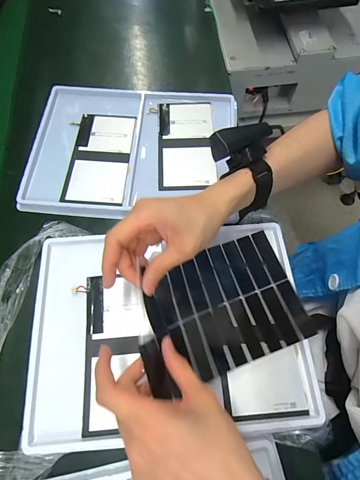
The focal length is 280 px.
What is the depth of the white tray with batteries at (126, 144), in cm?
44.1
